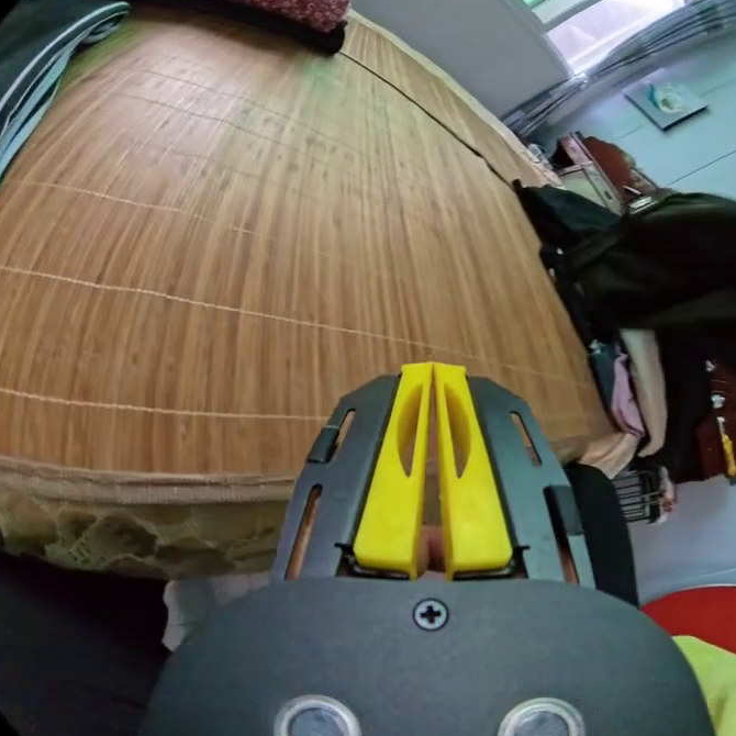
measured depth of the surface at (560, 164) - 176.8 cm.
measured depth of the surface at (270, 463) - 19.9 cm.
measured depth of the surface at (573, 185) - 163.0 cm.
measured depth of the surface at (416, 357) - 31.1 cm.
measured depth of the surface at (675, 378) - 69.4 cm.
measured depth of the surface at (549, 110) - 178.7 cm.
